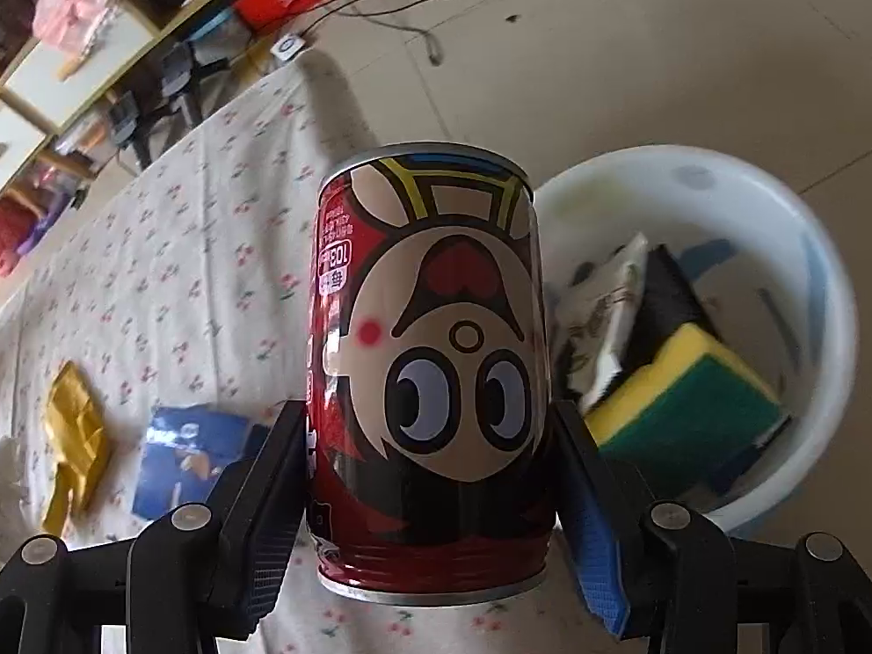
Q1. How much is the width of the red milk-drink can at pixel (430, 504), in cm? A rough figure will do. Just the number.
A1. 5

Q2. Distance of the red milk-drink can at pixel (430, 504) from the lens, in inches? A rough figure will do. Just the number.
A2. 3

